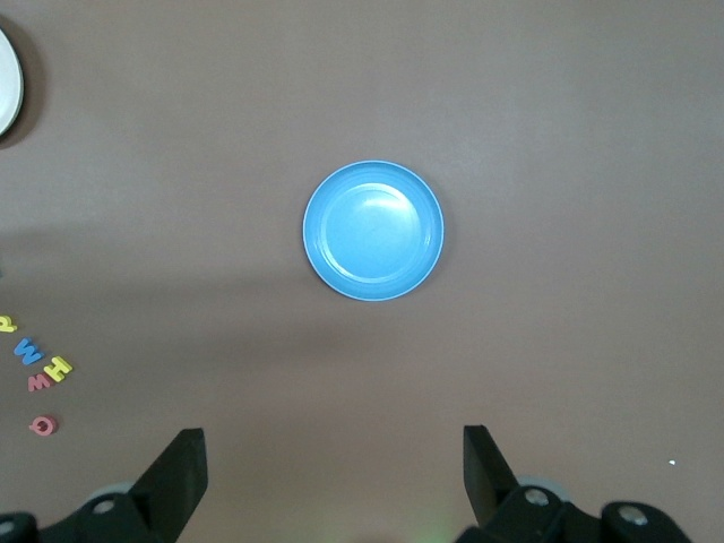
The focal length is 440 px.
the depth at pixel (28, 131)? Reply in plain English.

The camera is separated from pixel (28, 131) by 63.6cm.

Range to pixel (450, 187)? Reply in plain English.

Looking through the camera, pixel (450, 187) is about 62.6cm away.

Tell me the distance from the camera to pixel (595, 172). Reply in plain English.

The scene depth at pixel (595, 172) is 61.5cm.

